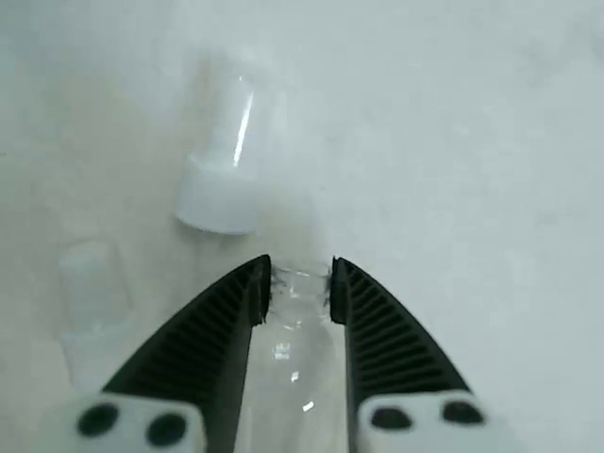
### Say which is nearer to the lens: the spot at pixel (106, 368) or the spot at pixel (191, 16).
the spot at pixel (191, 16)

### Depth of the spot at pixel (586, 136) from the viewer? A rough figure will do.
0.14 m

### Is the spot at pixel (201, 236) less than 0.071 m from the camera?
no

### How far is the spot at pixel (541, 195) from where the picture was taken? A rough figure will do.
0.15 m

